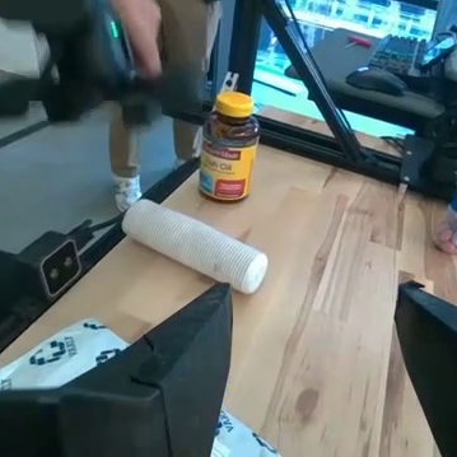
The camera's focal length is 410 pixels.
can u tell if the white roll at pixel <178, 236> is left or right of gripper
left

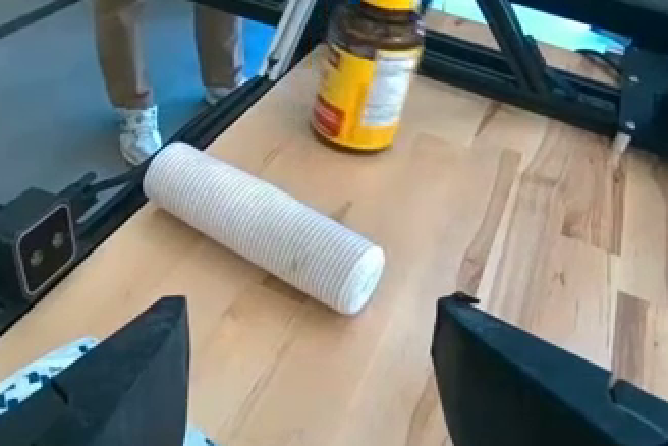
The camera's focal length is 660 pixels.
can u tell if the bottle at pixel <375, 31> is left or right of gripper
right

